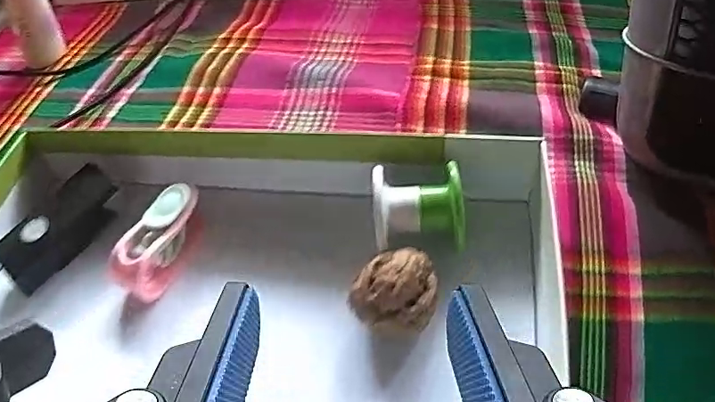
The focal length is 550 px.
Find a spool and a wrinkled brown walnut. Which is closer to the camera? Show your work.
Spool: at (398, 208), depth ≈ 19.1 cm
Wrinkled brown walnut: at (394, 292), depth ≈ 16.8 cm
Depths: 16.8 < 19.1
Closer to the camera: wrinkled brown walnut
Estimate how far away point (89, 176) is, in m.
0.226
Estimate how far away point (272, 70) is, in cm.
30.2
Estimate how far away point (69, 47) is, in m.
0.373
